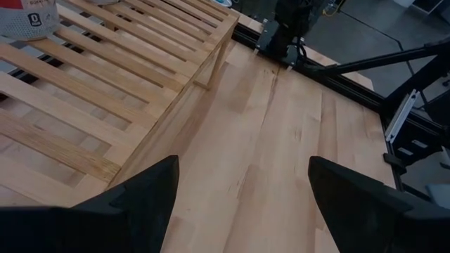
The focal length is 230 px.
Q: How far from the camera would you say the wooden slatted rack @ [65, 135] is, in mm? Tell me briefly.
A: Roughly 326 mm from the viewpoint.
